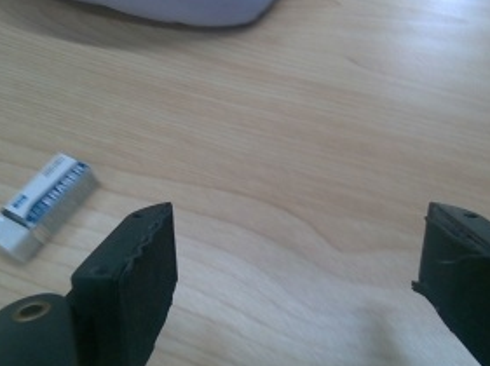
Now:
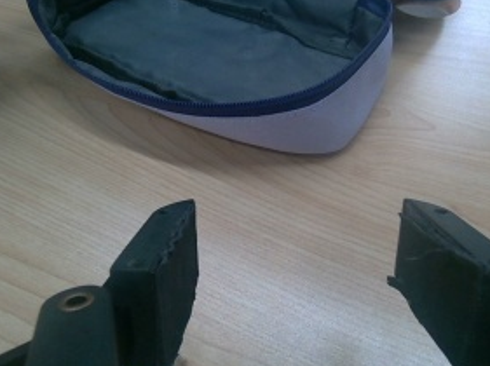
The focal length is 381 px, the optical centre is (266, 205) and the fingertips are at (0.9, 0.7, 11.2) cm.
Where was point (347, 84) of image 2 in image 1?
out of view
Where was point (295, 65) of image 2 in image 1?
out of view
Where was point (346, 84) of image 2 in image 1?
out of view
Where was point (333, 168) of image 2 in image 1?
[250, 41]
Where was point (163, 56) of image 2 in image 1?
out of view
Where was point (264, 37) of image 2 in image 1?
out of view
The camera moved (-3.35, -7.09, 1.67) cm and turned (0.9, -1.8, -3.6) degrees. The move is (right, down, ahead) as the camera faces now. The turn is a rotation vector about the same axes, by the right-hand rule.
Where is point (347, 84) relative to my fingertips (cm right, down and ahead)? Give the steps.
In image 1: out of view, so can't triangulate
Depth ≈ 17.5 cm
Right of the camera = (x − centre x) × depth / focal length = (347 − 266) × 17.5 / 381 = 3.7 cm
Down from the camera = (y − centre y) × depth / focal length = (84 − 205) × 17.5 / 381 = -5.6 cm
From the fingertips = (right, down, depth) − fingertips = (3.7, -5.6, 17.5) − (0.9, 0.7, 11.2) = (2.8, -6.3, 6.3) cm
Would the fingertips close on that exact spot? no
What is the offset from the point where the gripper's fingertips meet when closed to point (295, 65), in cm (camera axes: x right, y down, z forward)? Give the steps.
In image 1: out of view, so can't triangulate
Depth ≈ 23.2 cm
Right of the camera = (x − centre x) × depth / focal length = (295 − 266) × 23.2 / 381 = 1.8 cm
Down from the camera = (y − centre y) × depth / focal length = (65 − 205) × 23.2 / 381 = -8.5 cm
From the fingertips = (right, down, depth) − fingertips = (1.8, -8.5, 23.2) − (0.9, 0.7, 11.2) = (0.9, -9.2, 12.0) cm
Would the fingertips close on that exact spot? no
